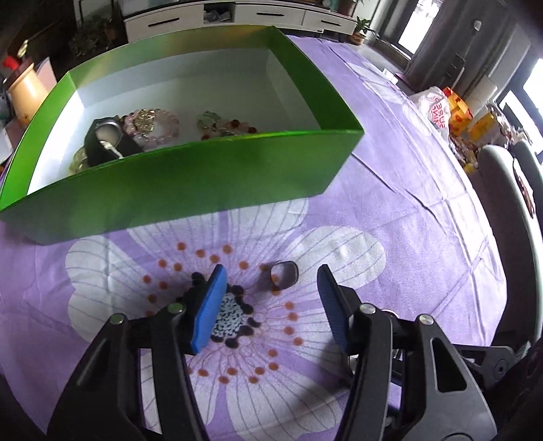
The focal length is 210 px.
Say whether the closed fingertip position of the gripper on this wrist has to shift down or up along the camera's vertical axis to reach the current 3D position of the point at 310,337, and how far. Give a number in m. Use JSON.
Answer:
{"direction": "down", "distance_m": 0.048}

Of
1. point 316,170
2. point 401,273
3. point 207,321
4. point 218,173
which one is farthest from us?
point 401,273

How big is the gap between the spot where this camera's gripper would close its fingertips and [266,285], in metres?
0.013

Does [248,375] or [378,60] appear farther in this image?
[378,60]

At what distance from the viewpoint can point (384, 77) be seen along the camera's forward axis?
0.320m

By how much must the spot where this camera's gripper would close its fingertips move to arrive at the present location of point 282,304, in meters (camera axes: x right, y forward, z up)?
(0.008, -0.001, -0.024)

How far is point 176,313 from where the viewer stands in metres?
0.074

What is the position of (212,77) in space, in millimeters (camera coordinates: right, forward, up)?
(-75, 216, 175)

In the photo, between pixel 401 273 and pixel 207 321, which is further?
pixel 401 273

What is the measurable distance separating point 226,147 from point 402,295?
172mm

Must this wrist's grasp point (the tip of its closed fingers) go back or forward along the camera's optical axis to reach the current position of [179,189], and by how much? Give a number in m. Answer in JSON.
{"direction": "back", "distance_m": 0.023}

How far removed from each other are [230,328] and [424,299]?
16.9 cm

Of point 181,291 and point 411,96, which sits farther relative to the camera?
point 411,96

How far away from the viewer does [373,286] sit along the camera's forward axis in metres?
0.142

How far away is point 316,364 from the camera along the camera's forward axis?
114mm

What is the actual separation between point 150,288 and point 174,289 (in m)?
0.018

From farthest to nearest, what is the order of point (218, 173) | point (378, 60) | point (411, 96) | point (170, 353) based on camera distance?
point (378, 60)
point (411, 96)
point (218, 173)
point (170, 353)

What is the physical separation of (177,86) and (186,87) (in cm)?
1.4

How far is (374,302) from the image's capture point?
5.40 inches

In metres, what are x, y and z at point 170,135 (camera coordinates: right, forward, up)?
(-0.095, 0.169, 0.075)

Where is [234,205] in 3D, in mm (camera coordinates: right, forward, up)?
(-26, 145, 7)

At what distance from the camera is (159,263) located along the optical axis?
127mm

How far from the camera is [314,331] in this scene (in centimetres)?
12.4

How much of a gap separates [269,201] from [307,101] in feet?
0.293

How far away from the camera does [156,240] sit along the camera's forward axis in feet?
0.435

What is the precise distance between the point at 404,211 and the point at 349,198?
0.216 ft

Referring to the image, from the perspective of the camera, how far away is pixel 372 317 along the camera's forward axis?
67mm
